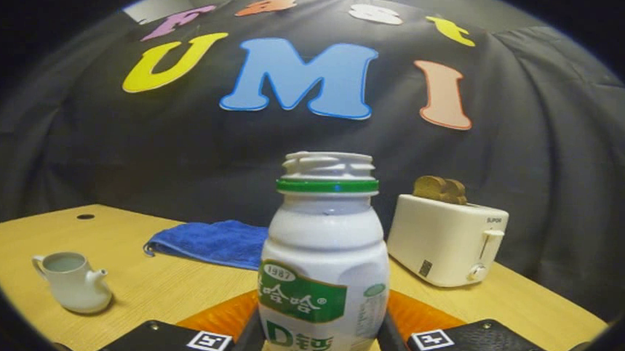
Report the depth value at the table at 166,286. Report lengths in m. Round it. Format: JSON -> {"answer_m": 0.19}
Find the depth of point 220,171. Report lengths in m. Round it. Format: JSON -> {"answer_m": 0.48}
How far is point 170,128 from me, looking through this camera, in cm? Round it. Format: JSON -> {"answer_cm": 46}
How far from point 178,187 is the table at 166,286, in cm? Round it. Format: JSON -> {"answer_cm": 34}
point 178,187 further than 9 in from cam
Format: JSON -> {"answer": true}
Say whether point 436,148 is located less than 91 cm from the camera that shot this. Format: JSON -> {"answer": true}
